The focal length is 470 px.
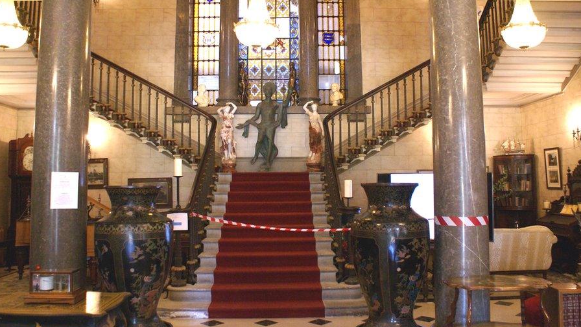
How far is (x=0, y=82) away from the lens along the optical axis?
8575mm

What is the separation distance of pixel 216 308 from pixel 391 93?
7.42 m

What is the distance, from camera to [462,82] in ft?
13.4

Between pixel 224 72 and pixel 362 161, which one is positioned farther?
pixel 224 72

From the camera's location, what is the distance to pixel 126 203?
406 cm

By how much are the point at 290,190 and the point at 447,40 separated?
439cm

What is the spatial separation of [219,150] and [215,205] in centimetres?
300

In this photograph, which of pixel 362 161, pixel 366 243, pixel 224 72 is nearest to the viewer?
pixel 366 243

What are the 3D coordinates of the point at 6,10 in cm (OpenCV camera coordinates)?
(-363, -196, 600)

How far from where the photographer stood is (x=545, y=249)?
21.0 ft

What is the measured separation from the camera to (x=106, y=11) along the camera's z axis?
11.4 metres

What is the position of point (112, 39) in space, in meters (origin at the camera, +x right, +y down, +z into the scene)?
(-4.33, -3.00, 11.41)

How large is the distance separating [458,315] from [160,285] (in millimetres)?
2561

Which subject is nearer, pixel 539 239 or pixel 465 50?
pixel 465 50

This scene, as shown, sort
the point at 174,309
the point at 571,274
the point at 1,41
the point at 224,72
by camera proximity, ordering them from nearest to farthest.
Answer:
1. the point at 174,309
2. the point at 1,41
3. the point at 571,274
4. the point at 224,72

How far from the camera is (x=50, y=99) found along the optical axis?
167 inches

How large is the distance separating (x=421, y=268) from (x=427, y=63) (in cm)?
559

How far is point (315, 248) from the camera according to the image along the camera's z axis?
628 cm

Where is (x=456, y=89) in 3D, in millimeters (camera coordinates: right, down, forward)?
(1455, -649, 4084)

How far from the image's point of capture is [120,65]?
11334 millimetres

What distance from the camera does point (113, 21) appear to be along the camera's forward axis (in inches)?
450

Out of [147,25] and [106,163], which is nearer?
[106,163]

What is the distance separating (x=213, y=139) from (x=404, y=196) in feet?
13.6
